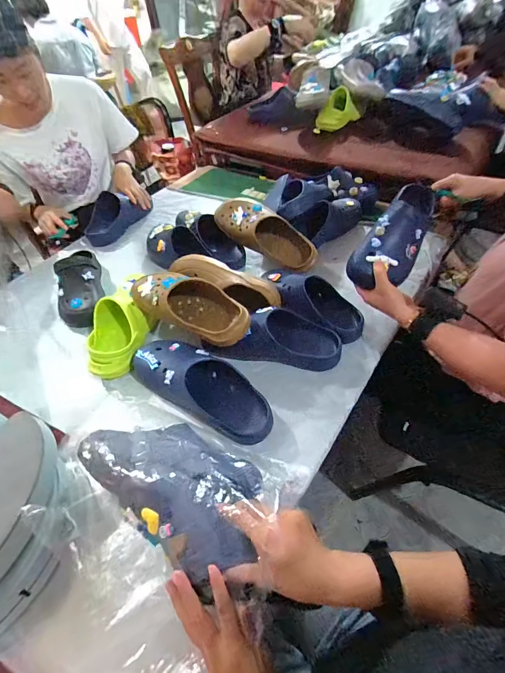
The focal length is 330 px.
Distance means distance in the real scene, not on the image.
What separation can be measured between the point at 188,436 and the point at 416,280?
0.64 metres

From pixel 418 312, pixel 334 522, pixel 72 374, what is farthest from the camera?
pixel 334 522

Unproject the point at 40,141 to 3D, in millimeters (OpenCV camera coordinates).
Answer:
(-614, -567, 965)

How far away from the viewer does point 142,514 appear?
0.42 m

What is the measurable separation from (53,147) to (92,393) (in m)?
0.79

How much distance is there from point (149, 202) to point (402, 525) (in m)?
1.27

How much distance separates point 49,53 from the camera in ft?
5.89

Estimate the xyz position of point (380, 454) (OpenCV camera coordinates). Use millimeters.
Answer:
(408, 377, 1059)

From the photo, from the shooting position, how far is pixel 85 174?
104.5 cm

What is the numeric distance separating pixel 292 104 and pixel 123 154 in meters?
0.60

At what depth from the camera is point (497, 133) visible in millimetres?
1111

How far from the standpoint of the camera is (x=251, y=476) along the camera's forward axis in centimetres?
43.8

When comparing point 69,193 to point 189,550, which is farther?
point 69,193

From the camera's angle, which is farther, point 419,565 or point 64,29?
point 64,29

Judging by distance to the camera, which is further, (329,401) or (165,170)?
(165,170)

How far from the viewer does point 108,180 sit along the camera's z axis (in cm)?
111.3

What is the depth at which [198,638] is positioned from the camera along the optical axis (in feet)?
1.17

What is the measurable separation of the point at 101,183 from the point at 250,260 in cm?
60.6

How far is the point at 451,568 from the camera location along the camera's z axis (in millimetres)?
358

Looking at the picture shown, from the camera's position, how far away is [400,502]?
3.408 feet

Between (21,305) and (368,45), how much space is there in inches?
63.64

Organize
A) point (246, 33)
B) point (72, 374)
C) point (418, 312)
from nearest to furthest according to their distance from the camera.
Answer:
point (418, 312), point (72, 374), point (246, 33)

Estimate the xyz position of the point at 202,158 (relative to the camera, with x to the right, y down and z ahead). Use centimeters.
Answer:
(-18.7, -66.0, 123.1)
